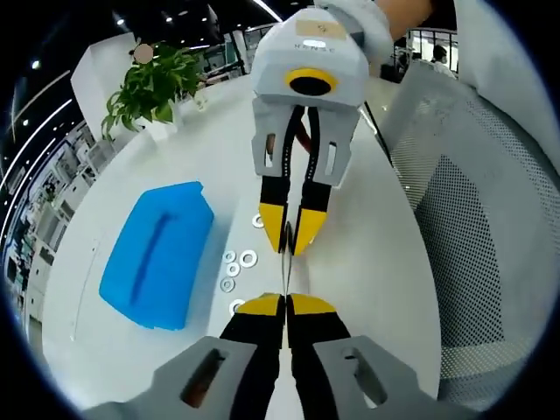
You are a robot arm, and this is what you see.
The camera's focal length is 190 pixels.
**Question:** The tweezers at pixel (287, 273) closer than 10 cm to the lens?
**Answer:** Nope.

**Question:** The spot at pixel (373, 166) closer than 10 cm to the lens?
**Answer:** Nope.

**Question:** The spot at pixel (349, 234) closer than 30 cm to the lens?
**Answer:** Yep.

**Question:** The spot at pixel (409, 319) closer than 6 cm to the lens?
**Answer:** Nope.

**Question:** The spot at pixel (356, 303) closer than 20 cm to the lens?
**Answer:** Yep.

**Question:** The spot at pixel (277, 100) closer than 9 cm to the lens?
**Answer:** Nope.

